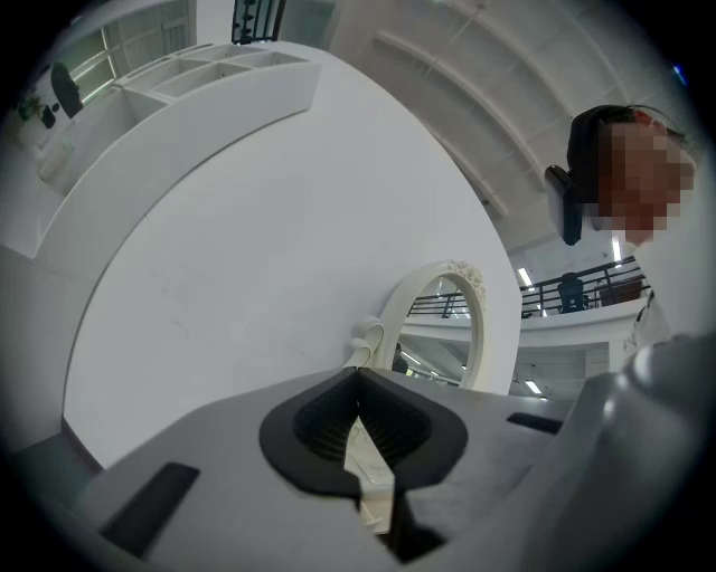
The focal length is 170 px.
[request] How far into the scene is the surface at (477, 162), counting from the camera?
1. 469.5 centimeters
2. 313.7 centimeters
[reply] 2
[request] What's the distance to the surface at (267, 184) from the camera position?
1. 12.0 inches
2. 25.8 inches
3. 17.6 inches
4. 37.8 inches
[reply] 3
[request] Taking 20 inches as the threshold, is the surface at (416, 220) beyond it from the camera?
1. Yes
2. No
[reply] 1
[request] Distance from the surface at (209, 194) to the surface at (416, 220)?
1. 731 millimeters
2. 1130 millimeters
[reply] 1
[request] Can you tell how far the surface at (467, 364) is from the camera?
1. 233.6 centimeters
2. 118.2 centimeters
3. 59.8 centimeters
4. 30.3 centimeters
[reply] 3
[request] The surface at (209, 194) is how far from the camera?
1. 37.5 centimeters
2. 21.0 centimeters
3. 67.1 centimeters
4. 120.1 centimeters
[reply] 1
